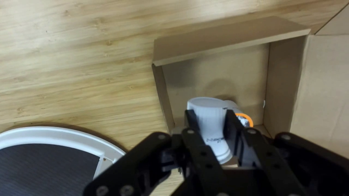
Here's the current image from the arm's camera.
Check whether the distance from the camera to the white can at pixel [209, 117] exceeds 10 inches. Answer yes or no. no
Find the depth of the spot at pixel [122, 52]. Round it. 10 inches
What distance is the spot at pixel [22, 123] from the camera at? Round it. 12 inches
